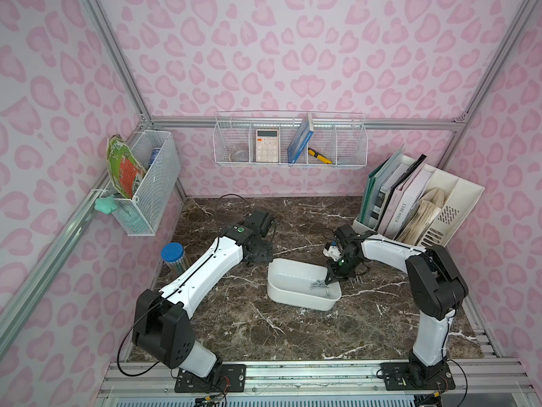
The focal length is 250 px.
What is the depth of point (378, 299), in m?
0.902
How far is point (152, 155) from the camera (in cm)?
88.8
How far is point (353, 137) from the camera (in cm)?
104.0
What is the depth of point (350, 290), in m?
0.928
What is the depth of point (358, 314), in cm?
87.0
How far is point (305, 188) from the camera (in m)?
1.250
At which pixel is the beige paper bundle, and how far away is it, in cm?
(433, 201), 99.3 cm
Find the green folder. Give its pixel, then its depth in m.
(373, 179), 0.848 m
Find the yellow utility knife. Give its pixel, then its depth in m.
(310, 151), 1.004 m
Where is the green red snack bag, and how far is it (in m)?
(126, 170), 0.778 m
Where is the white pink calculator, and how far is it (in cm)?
(267, 140), 96.4 cm
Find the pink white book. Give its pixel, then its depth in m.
(406, 197), 0.879 m
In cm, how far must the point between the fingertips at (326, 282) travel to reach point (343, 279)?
8.5
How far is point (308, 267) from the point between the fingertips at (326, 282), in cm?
8.9
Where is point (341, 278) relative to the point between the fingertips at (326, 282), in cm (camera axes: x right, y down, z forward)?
4.0, -3.3, -7.5
